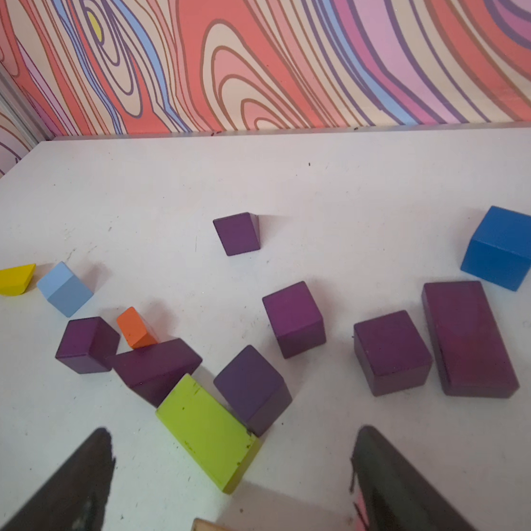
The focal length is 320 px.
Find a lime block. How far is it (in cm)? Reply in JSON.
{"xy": [211, 431], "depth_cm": 18.5}
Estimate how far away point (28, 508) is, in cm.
6.6
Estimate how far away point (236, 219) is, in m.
0.253
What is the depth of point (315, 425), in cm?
18.4
